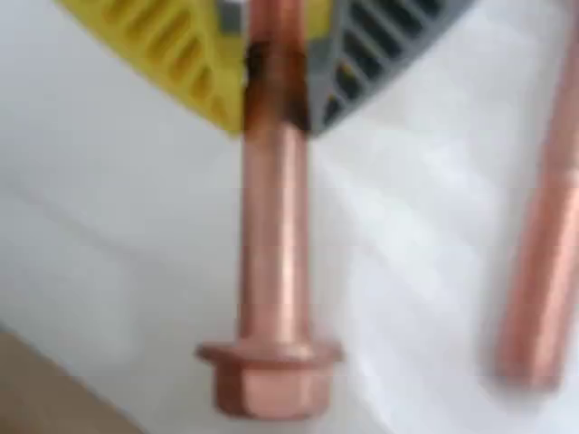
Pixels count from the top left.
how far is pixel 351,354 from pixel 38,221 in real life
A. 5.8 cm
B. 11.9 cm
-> B
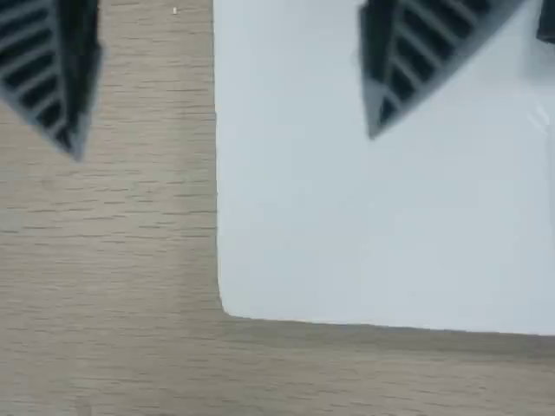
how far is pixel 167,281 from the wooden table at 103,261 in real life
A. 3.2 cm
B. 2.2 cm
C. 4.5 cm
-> C
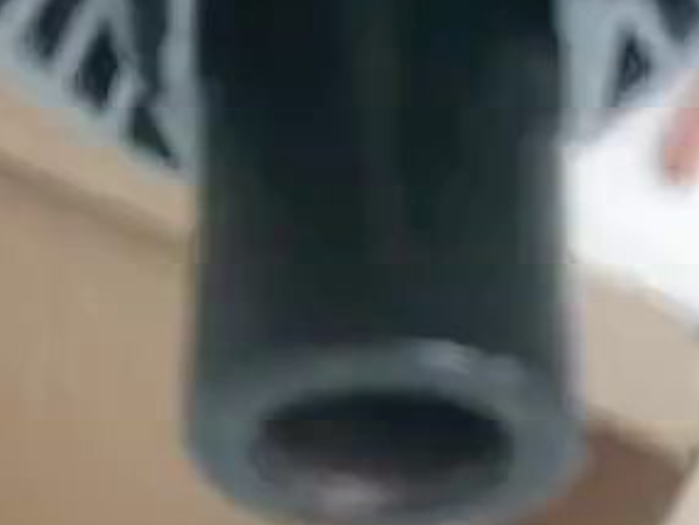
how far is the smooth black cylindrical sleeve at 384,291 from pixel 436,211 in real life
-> 0.9 cm
